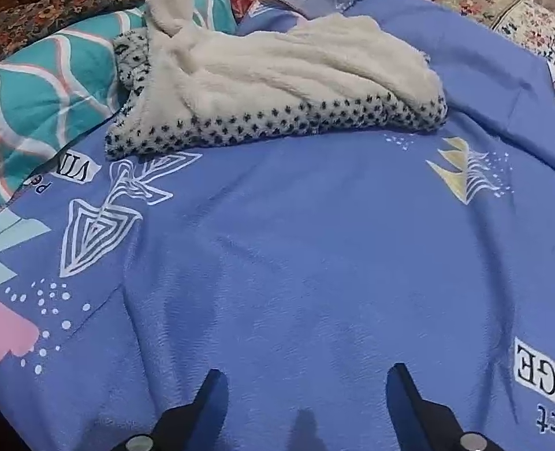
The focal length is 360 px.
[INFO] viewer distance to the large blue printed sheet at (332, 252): 270 millimeters.
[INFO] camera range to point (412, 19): 562 millimeters.
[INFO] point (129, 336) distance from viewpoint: 210 millimeters.
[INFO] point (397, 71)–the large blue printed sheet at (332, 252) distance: 316 millimeters.
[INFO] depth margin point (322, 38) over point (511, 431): 325 millimeters.
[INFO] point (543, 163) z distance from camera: 434 millimeters.
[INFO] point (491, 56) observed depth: 507 millimeters.
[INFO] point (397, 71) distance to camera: 441 millimeters.
